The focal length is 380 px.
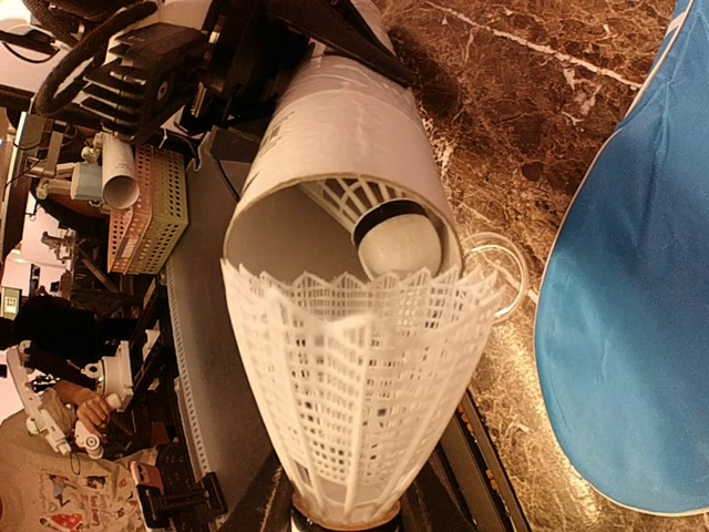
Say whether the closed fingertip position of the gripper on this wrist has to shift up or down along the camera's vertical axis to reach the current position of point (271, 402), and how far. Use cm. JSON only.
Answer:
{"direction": "up", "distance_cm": 2.8}

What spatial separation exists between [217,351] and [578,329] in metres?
0.475

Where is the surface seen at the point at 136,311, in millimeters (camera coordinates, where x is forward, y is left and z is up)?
(3075, 1879, -409)

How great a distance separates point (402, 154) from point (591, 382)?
188mm

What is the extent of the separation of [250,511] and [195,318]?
0.585 metres

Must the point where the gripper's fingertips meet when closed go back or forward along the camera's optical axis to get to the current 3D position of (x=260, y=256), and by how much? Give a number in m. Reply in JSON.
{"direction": "forward", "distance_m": 0.022}

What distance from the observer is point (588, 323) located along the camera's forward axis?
0.195m

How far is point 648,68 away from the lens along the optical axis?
181 mm

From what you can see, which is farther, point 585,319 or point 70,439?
point 70,439

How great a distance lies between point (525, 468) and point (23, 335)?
9.377 ft

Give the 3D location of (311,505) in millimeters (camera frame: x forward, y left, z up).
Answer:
(66, 7, -48)

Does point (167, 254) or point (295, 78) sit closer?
point (295, 78)

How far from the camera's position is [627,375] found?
0.562ft

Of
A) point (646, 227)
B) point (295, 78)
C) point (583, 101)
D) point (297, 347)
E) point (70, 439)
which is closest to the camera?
point (297, 347)

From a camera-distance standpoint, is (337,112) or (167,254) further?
(167,254)

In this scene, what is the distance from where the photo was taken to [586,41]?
0.706ft

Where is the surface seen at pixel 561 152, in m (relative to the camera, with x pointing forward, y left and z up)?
(0.231, -0.153, 0.081)

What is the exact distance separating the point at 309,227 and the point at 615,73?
0.818 feet

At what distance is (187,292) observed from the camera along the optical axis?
641mm

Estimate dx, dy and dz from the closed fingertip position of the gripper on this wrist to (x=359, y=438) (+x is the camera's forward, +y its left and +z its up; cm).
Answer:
(-3.6, -0.2, 2.4)

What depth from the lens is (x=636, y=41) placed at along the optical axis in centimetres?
18.5

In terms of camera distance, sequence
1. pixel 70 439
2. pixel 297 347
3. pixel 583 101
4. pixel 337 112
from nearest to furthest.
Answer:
pixel 297 347 → pixel 337 112 → pixel 583 101 → pixel 70 439

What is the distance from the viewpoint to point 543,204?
0.238 meters

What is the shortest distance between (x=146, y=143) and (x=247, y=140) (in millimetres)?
612

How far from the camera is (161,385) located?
72.0 cm

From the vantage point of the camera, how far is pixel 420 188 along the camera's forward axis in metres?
0.088

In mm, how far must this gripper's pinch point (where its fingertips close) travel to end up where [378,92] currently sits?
120
